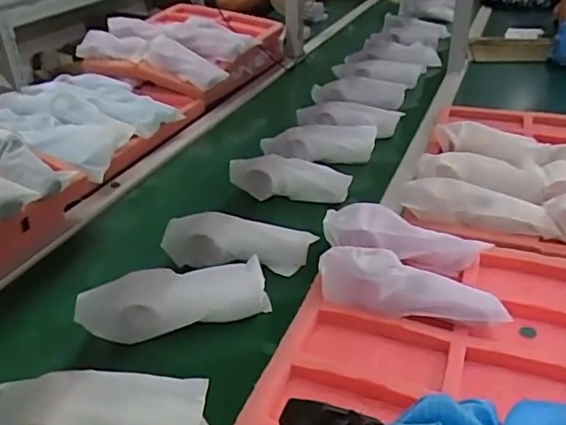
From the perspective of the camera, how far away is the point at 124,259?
0.931 meters

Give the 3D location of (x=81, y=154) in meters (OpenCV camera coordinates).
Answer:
(-0.330, -0.096, 0.883)

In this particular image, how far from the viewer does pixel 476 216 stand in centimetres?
71.6

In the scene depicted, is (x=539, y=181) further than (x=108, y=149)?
No

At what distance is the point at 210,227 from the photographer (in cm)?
68.5

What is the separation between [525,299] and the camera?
23.49 inches

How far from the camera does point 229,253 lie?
696mm

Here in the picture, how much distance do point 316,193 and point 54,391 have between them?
0.470m

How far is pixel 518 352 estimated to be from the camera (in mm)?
524

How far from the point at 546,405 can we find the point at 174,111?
0.827 m

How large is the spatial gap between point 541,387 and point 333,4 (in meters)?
1.796

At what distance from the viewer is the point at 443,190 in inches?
29.06

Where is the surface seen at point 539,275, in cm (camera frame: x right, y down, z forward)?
(30.2, 7.5, 63.4)

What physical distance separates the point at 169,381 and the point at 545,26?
1538mm

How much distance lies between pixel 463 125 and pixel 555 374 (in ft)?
1.491

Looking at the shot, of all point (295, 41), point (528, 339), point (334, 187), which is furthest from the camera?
point (295, 41)

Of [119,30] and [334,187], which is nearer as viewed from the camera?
[334,187]

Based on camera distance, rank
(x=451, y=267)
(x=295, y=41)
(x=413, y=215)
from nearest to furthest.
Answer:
(x=451, y=267) < (x=413, y=215) < (x=295, y=41)

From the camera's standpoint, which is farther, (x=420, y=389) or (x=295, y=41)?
(x=295, y=41)

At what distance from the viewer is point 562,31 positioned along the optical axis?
1.326 meters

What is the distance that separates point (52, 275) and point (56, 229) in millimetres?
73

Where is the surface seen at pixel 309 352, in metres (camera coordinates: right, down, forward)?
(0.026, 0.139, 0.535)

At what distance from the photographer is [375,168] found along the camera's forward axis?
1.009m
